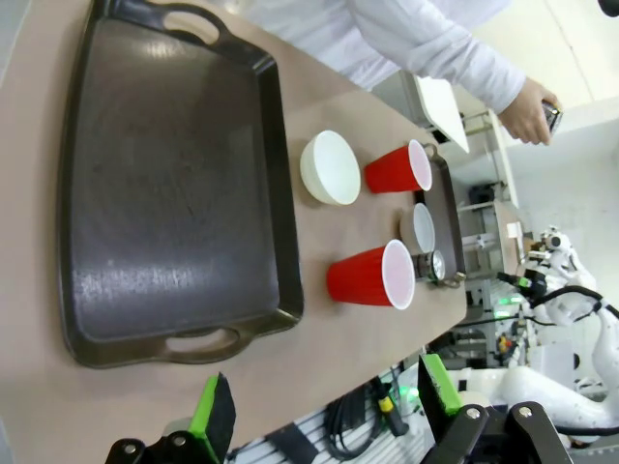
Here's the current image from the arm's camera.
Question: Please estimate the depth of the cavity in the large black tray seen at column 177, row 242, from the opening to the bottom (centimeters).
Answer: 2.2 centimetres

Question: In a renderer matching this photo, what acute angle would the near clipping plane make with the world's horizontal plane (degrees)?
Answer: 52°

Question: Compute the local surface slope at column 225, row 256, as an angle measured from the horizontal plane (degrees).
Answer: 0°

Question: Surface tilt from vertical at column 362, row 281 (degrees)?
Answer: 10°

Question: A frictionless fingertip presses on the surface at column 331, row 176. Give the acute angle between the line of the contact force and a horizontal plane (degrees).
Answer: 88°

